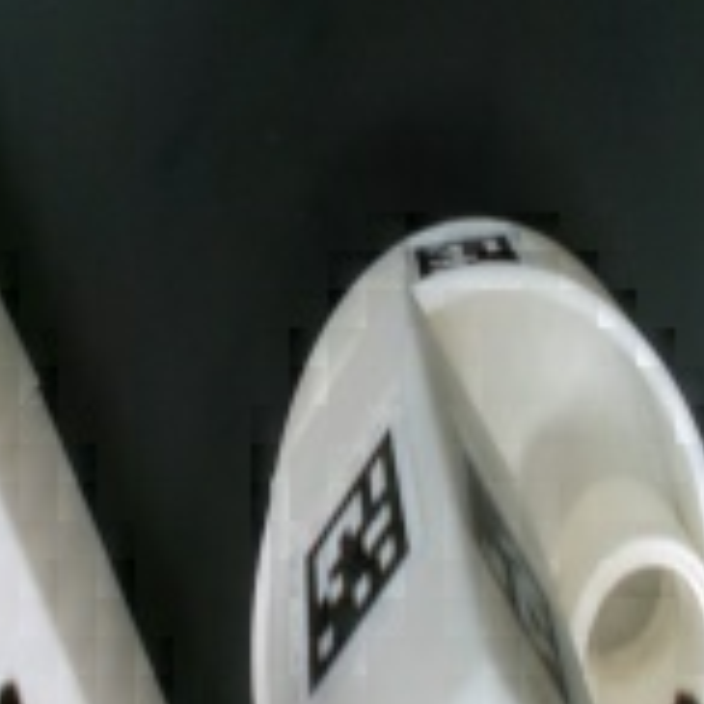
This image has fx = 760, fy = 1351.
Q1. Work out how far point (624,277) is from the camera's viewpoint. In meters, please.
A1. Its depth is about 0.182 m.

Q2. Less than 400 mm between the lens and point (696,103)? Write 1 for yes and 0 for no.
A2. 1

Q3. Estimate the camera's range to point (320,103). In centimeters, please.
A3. Somewhere near 17.6 cm.

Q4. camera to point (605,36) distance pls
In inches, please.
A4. Somewhere near 6.9 in.

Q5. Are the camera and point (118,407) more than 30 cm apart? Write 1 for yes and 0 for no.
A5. 0

